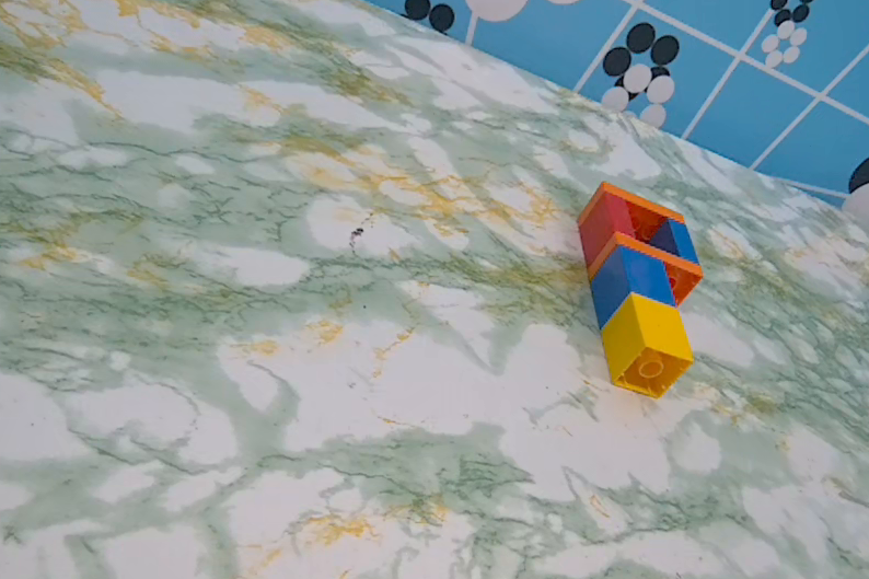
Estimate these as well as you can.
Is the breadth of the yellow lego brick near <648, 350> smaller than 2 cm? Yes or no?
No.
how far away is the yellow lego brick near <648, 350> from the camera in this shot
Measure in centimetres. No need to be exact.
39 cm.
